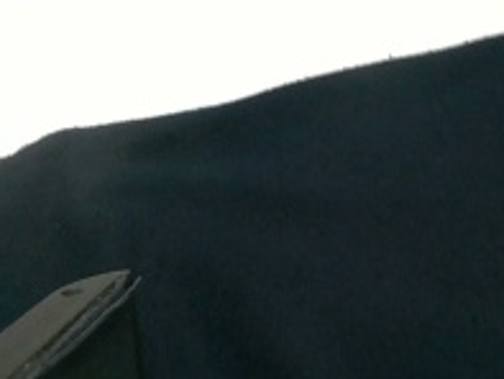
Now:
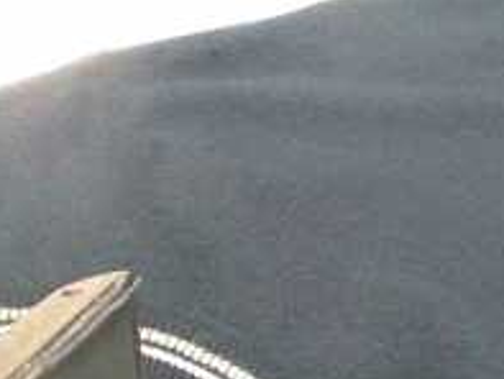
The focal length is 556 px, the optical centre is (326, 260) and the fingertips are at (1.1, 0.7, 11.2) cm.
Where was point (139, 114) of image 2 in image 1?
[91, 197]
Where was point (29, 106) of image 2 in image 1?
out of view
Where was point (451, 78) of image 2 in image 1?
[414, 161]
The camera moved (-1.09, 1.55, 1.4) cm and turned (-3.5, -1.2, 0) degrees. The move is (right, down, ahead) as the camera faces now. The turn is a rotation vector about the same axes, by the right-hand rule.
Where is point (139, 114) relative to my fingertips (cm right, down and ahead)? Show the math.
Match in image 1: (91, 197)
Lens distortion: small
With the camera's turn undone = (91, 197) rotated by (3.5, 1.2, 0) degrees = (103, 163)
Parallax in y = 163 - 114 = 49 px
Pixels from centre = 163 - 260 = -97 px
Depth = (focal length * move down - pixels from centre * move ahead) / parallax = (556 * 1.55 - (-97) * 1.4) / 49 = (861.8 - (-135.8)) / 49 = 997.6 / 49 = 20.4 cm
Right of the camera = (x - centre x) * depth / focal length = (139 - 326) * 20.4 / 556 = -6.9 cm
Down from the camera = (y - centre y) * depth / focal length = (114 - 260) * 20.4 / 556 = -5.4 cm
From the fingertips = (right, down, depth) - fingertips = (-6.9, -5.4, 20.4) - (1.1, 0.7, 11.2) = (-8.0, -6.1, 9.2) cm
Would the fingertips close on that exact spot? no
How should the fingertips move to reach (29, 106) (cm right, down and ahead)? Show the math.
Match in image 1: out of view, so can't triangulate
Estimated depth ≈ 19.7 cm
Right of the camera = (x - centre x) * depth / focal length = (29 - 326) * 19.7 / 556 = -10.5 cm
Down from the camera = (y - centre y) * depth / focal length = (106 - 260) * 19.7 / 556 = -5.5 cm
From the fingertips = (right, down, depth) - fingertips = (-10.5, -5.5, 19.7) - (1.1, 0.7, 11.2) = (-11.6, -6.2, 8.5) cm
Would the fingertips close on that exact spot? no
